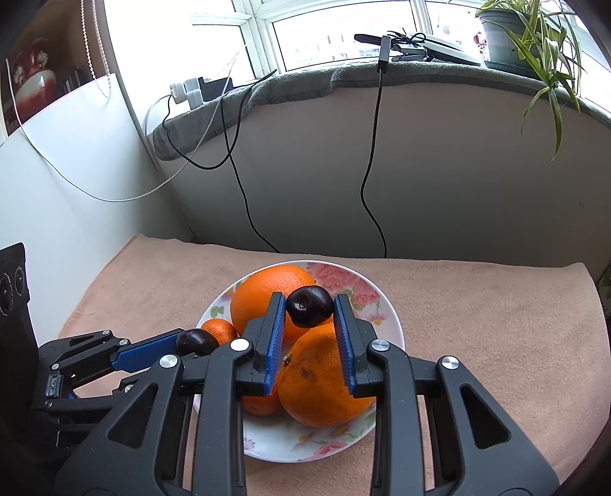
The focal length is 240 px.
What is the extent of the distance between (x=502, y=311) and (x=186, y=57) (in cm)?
87.5

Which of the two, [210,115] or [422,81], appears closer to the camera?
[422,81]

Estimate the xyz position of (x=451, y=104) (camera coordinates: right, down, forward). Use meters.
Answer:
(0.182, -0.172, 0.218)

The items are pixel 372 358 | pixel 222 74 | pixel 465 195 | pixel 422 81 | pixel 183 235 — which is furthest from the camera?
pixel 222 74

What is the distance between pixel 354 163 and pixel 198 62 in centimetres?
63.0

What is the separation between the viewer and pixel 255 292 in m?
0.169

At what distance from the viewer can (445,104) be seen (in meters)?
0.221

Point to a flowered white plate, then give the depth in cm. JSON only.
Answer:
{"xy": [393, 324], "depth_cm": 15.8}

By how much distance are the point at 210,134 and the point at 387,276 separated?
36.1 centimetres

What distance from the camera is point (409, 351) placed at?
166mm

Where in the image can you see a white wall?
[57,210]

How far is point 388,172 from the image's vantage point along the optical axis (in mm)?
312

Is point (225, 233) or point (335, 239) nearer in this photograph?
point (335, 239)

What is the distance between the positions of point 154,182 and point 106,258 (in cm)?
22.6

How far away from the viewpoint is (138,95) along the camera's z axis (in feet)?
1.225

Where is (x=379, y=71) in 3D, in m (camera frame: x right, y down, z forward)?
(0.086, -0.203, 0.217)

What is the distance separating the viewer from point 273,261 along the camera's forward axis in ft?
0.947

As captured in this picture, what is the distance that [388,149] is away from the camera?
0.290 metres

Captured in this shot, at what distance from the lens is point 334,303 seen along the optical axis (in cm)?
11.5
